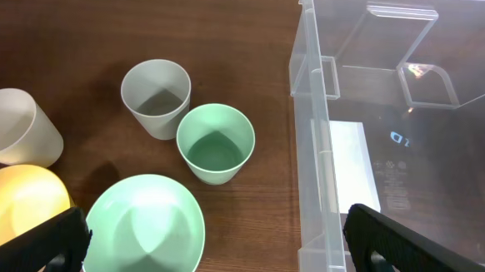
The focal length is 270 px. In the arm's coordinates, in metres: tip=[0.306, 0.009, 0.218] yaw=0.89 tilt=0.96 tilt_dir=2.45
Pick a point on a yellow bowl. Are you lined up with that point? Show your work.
Yellow bowl: at (17, 197)
Going straight down, the gripper lands at: (214, 256)
Offset right in the image ≈ -0.231 m
Offset up in the image ≈ 0.059 m
Image right, in the arm's axes = (cos(yaw), sin(yaw)) = (cos(0.89), sin(0.89)) = (0.629, 0.777)
Image up, in the arm's axes = (-sin(yaw), cos(yaw)) = (-0.777, 0.629)
Move = offset right × image right + offset up × image up = -0.231 × (0.629, 0.777) + 0.059 × (-0.777, 0.629) = (-0.191, -0.142) m
New position = tip + move = (0.306, 0.009) + (-0.191, -0.142) = (0.115, -0.133) m
Distance to move = √((-0.191)² + (-0.142)²) = 0.238 m
Lined up (within 0.02 m)? 0.238 ≥ 0.02, so no
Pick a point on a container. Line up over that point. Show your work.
Container: at (388, 66)
Going straight down, the gripper lands at: (214, 256)
Offset right in the image ≈ 0.267 m
Offset up in the image ≈ 0.266 m
Image right, in the arm's axes = (cos(yaw), sin(yaw)) = (cos(0.89), sin(0.89)) = (0.629, 0.777)
Image up, in the arm's axes = (-sin(yaw), cos(yaw)) = (-0.777, 0.629)
Move = offset right × image right + offset up × image up = 0.267 × (0.629, 0.777) + 0.266 × (-0.777, 0.629) = (-0.039, 0.375) m
New position = tip + move = (0.306, 0.009) + (-0.039, 0.375) = (0.267, 0.384) m
Distance to move = √((-0.039)² + 0.375²) = 0.377 m
Lined up already (within 0.02 m)? 0.377 ≥ 0.02, so no
